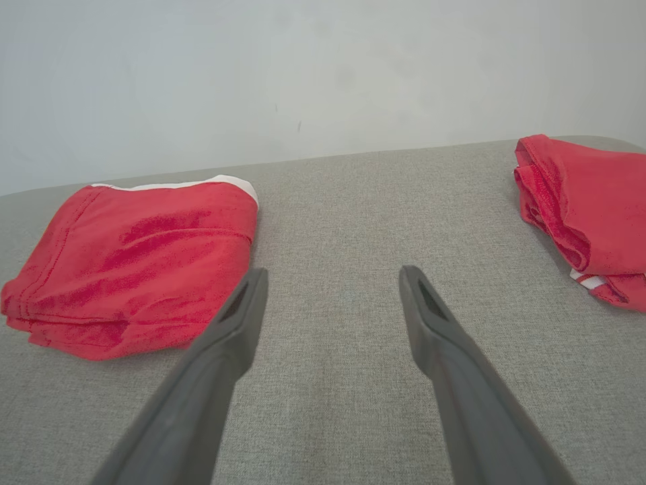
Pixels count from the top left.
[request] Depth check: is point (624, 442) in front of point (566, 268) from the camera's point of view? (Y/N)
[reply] Y
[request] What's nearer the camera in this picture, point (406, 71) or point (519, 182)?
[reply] Point (519, 182)
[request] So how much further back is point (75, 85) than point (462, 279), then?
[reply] 380 mm
